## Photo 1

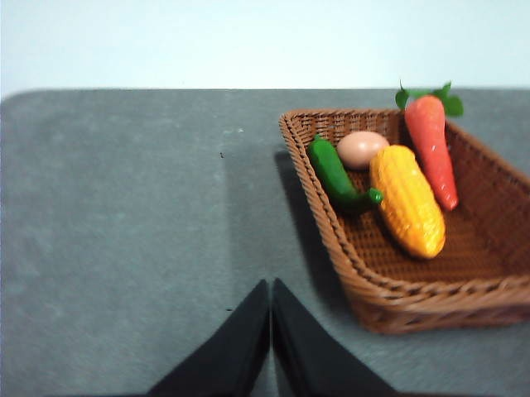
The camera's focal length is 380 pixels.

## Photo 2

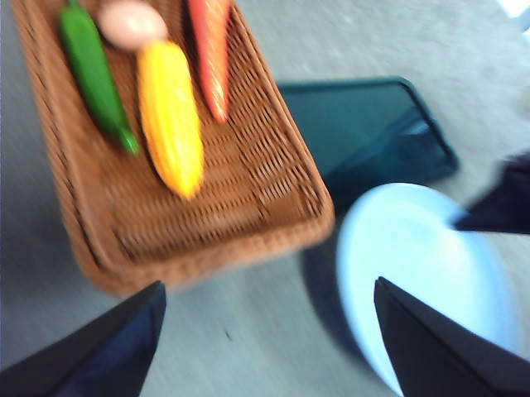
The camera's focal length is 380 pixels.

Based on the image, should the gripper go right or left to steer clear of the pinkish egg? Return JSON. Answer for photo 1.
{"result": "left"}
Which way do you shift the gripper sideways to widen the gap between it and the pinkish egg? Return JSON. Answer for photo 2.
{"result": "right"}
